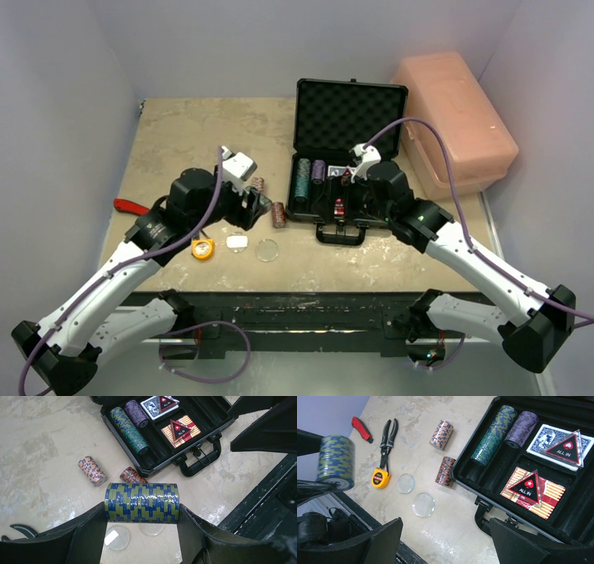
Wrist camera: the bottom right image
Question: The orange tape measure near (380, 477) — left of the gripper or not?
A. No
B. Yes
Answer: B.

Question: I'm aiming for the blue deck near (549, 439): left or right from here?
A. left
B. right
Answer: B.

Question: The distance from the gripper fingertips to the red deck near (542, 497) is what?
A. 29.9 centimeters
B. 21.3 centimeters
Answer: B.

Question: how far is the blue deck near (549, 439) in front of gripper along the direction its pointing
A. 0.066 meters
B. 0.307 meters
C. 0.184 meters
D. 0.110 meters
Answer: C.

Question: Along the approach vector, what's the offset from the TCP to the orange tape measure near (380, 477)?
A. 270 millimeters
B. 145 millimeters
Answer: A.

